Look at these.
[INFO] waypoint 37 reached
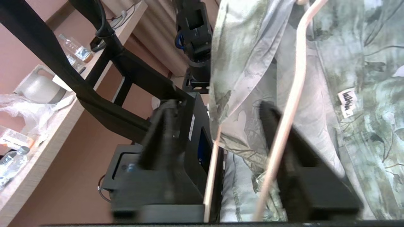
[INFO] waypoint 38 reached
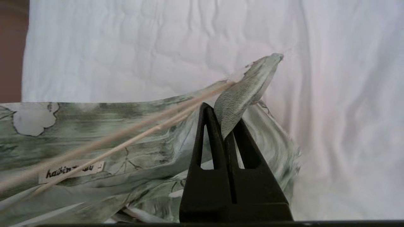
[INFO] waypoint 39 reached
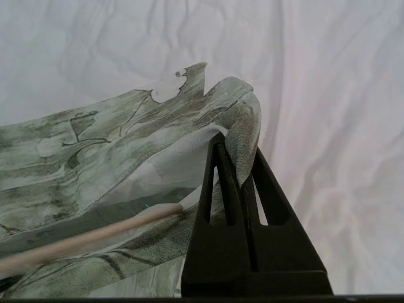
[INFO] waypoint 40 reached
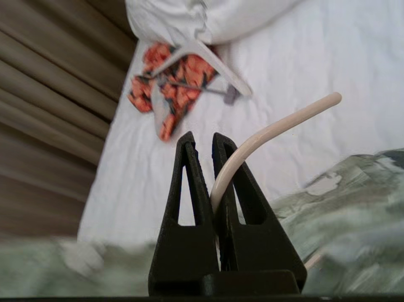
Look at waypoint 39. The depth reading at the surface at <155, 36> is 0.382 meters.
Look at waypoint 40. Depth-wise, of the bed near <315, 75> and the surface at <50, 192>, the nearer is the bed near <315, 75>.
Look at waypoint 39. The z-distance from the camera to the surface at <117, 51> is 0.408 meters.
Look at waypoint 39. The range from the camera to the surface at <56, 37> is 0.457 meters.
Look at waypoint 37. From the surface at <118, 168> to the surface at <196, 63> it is 0.353 meters.
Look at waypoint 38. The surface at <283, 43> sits 0.291 meters from the camera.
